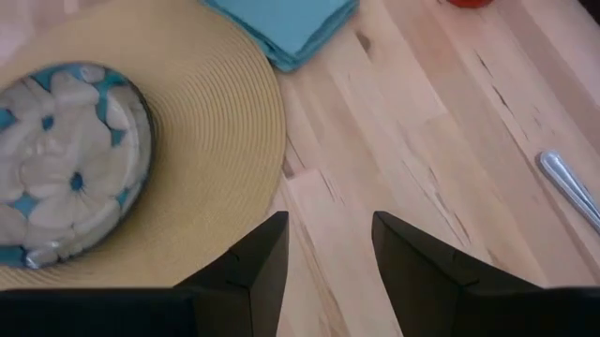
Which lies at the greater depth: the spot at 365,168 or the spot at 114,22? Tell me briefly. the spot at 114,22
Determine the distance from the spot at 199,145 to the spot at 471,193. (in cm) Tell me briefly. The distance is about 27.3 cm.
What's the depth of the spot at 150,168 in this frame? (in cm) Tell me briefly. About 29.2 cm from the camera.
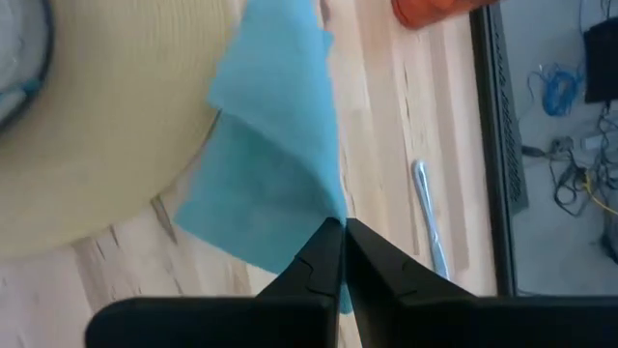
Determine the distance from the spot at 43,223 to the spot at 113,255. (in cm) Tell me briefly. The distance is about 5.6 cm.
What's the depth of the spot at 471,58 in this frame? (in cm) Tell me briefly. About 43.1 cm from the camera.
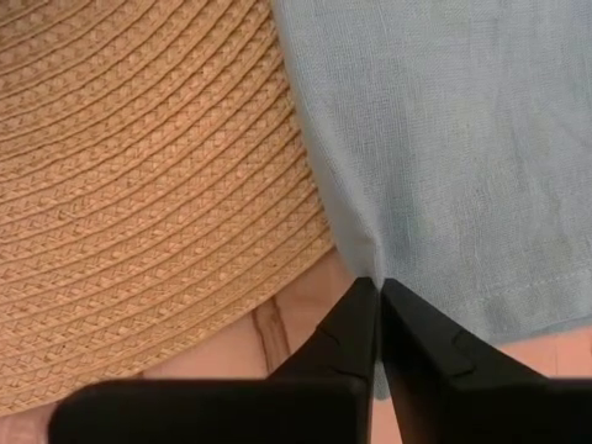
Determine the distance from the spot at 321,174 to the spot at 576,190. (in cm) Tell me briefly. The distance is about 8.4 cm.
What's the depth of the spot at 576,190 in this frame? (in cm) Tell me briefly. About 12.1 cm from the camera.
